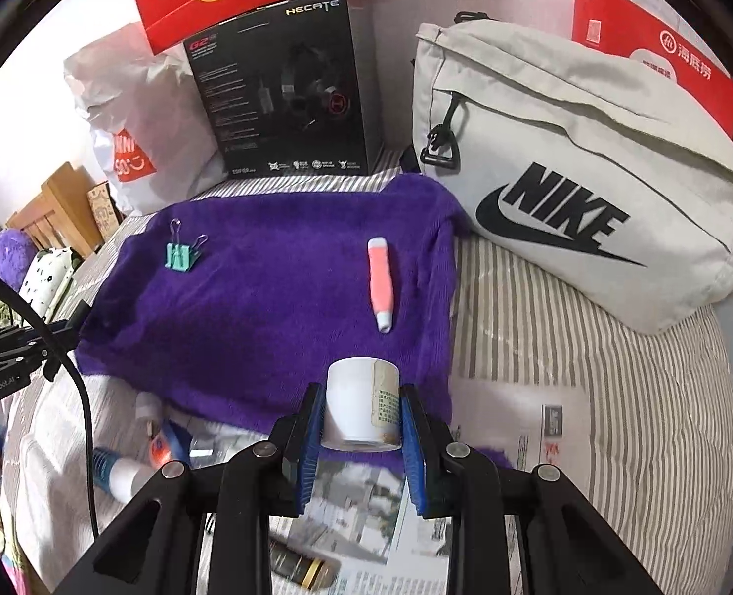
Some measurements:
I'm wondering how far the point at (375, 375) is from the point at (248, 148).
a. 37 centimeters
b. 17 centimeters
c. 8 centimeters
a

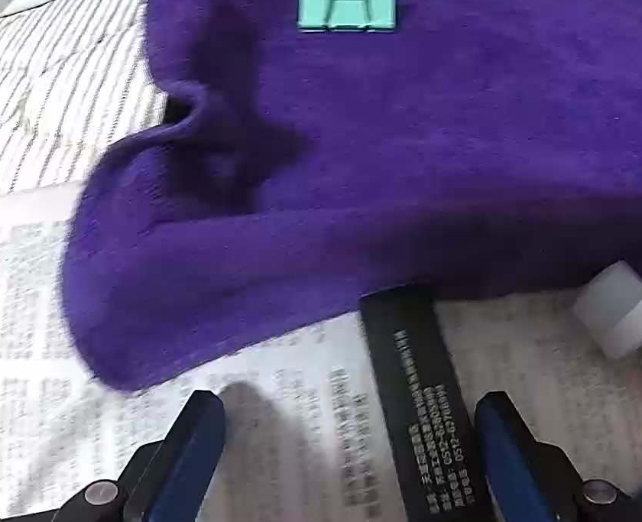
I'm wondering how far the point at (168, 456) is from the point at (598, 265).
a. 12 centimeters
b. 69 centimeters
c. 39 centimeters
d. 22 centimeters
a

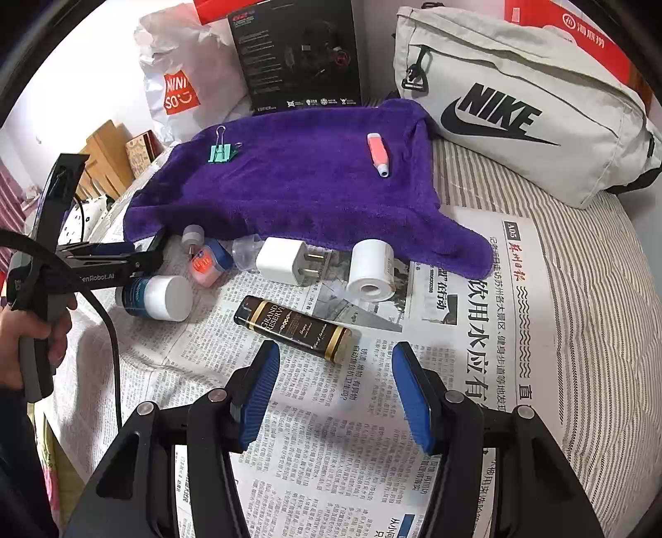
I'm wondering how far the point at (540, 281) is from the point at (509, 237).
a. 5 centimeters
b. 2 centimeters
a

